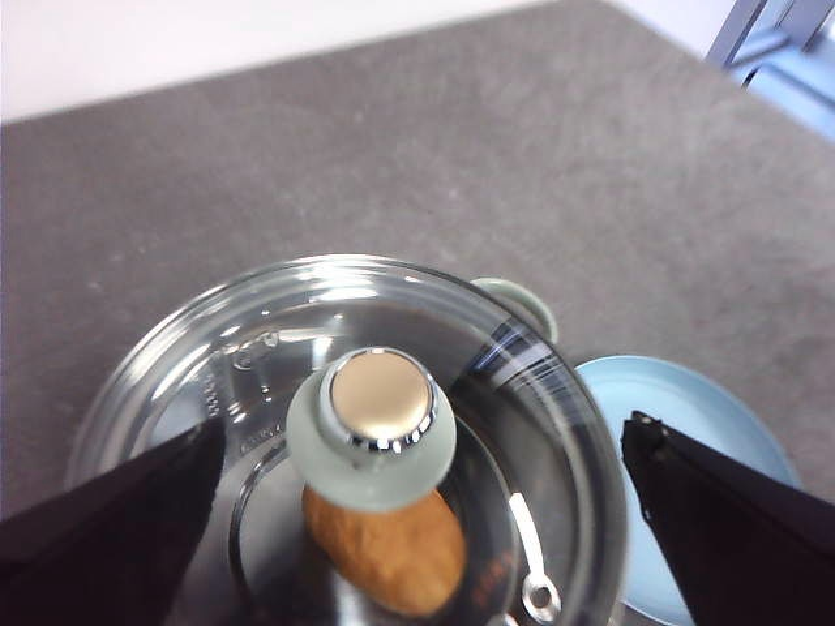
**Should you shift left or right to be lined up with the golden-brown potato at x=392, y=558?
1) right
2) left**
2) left

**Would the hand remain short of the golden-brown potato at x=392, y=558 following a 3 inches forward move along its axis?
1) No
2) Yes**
2) Yes

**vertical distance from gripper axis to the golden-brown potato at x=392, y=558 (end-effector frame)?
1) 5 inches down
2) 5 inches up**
1) 5 inches down

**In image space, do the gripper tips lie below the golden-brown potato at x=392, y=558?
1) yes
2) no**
2) no

